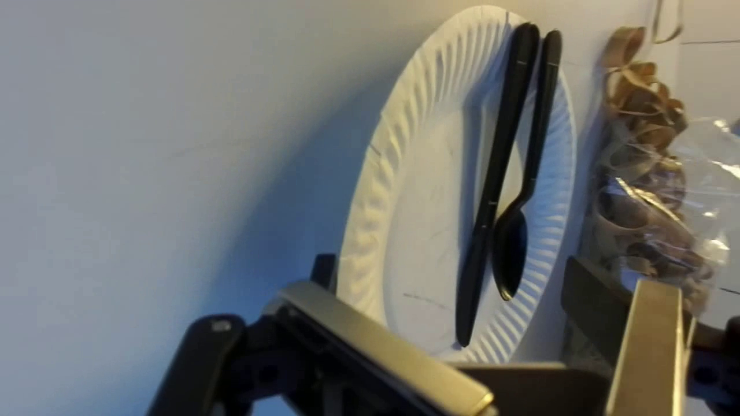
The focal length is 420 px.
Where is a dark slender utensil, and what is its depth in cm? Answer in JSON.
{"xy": [525, 38], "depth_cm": 20.6}
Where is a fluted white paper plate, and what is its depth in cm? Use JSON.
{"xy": [414, 203], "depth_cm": 19.4}
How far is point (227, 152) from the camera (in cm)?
12.8
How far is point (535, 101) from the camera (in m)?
0.232
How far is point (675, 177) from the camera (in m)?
0.349
